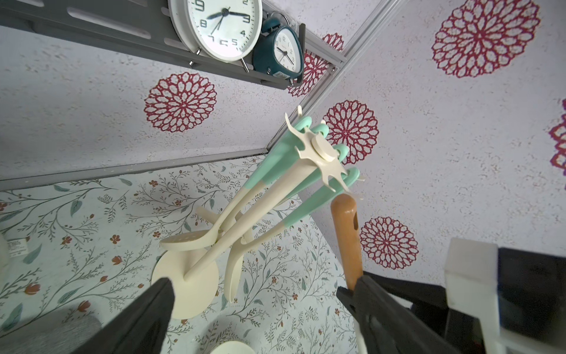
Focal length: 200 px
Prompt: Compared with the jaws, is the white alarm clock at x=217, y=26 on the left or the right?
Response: left

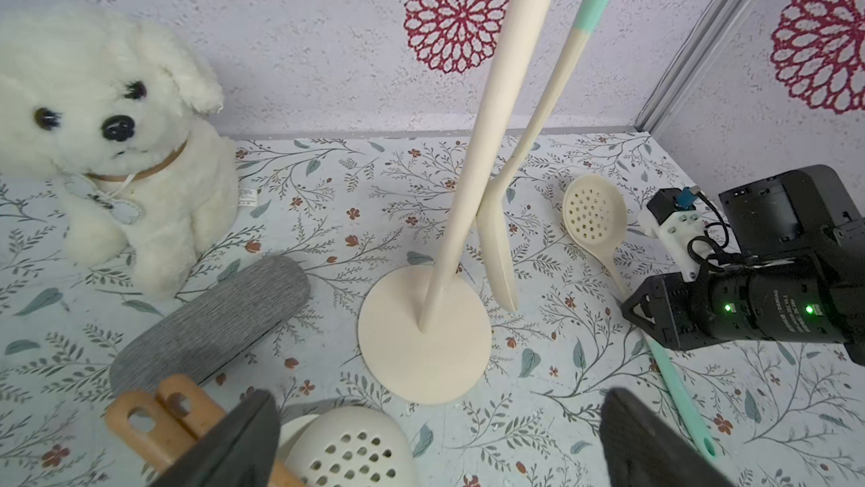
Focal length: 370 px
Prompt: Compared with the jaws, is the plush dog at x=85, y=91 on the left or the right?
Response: left

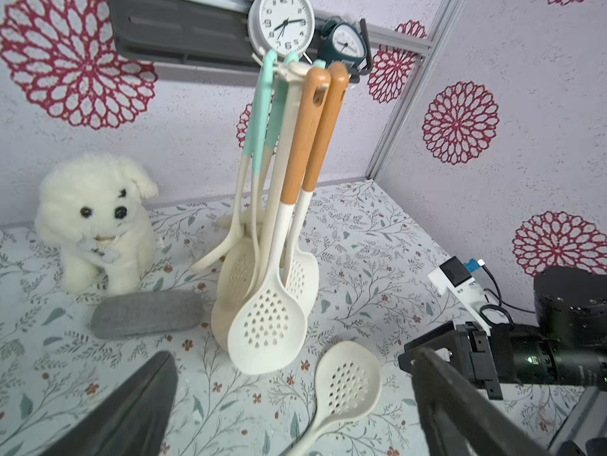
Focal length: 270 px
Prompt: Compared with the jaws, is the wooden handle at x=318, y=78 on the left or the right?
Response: right

